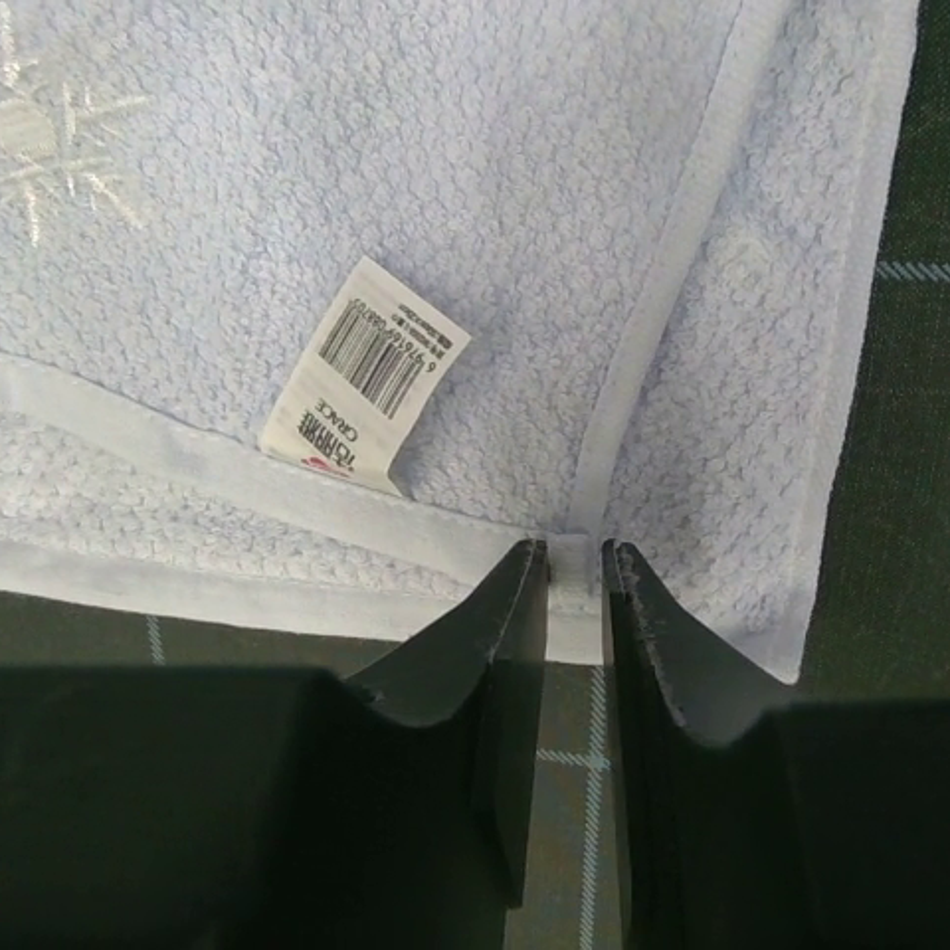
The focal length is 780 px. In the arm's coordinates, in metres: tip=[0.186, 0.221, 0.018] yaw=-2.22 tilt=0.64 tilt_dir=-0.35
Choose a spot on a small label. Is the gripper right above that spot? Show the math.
Small label: pixel (382, 347)
Spot straight below the gripper: (578, 558)
Error right in the image ≈ -0.036 m
Error up in the image ≈ 0.041 m
Image right, in the arm's axes = (cos(yaw), sin(yaw)) = (cos(-2.22), sin(-2.22)) = (-0.605, -0.797)
Image up, in the arm's axes = (-sin(yaw), cos(yaw)) = (0.797, -0.605)
Move = error right × image right + error up × image up = -0.036 × (-0.605, -0.797) + 0.041 × (0.797, -0.605) = (0.054, 0.004) m
Target = tip + move = (0.186, 0.221) + (0.054, 0.004) = (0.240, 0.225) m
Distance to move = √(0.054² + 0.004²) = 0.054 m
Lined up (within 0.02 m)? 0.054 ≥ 0.02, so no
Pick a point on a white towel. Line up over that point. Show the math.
White towel: pixel (580, 173)
Spot straight below the gripper: (578, 558)
Error right in the image ≈ 0.000 m
Error up in the image ≈ 0.071 m
Image right, in the arm's axes = (cos(yaw), sin(yaw)) = (cos(-2.22), sin(-2.22)) = (-0.605, -0.797)
Image up, in the arm's axes = (-sin(yaw), cos(yaw)) = (0.797, -0.605)
Move = error right × image right + error up × image up = 0.000 × (-0.605, -0.797) + 0.071 × (0.797, -0.605) = (0.057, -0.043) m
Target = tip + move = (0.186, 0.221) + (0.057, -0.043) = (0.243, 0.178) m
Distance to move = √(0.057² + (-0.043)²) = 0.071 m
Lined up already (within 0.02 m)? 0.071 ≥ 0.02, so no
